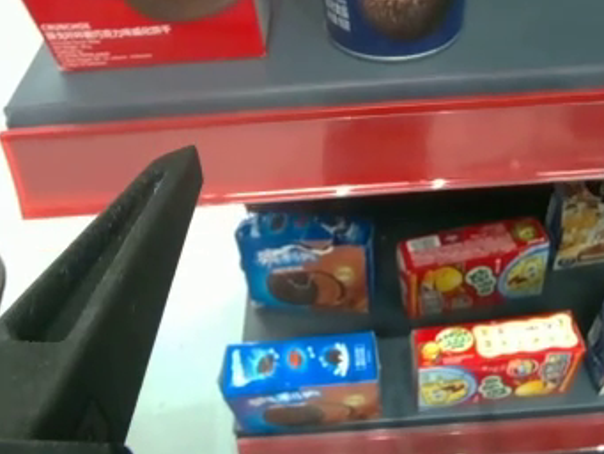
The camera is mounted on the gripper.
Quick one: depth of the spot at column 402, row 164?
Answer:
24.2 centimetres
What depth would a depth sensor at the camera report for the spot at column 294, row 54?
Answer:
25.5 centimetres
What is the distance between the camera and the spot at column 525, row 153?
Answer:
23.6 centimetres
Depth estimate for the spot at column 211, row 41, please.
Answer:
25.1 centimetres
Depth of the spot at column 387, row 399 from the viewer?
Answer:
53.2 centimetres
